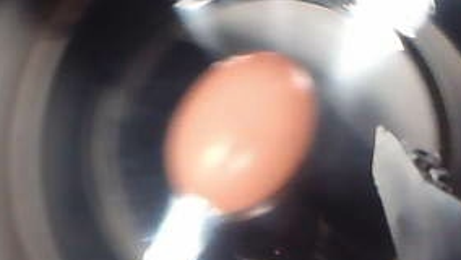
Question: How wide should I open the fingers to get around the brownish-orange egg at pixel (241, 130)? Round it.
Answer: 4 cm

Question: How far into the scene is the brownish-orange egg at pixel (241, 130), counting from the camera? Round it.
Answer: 24 cm

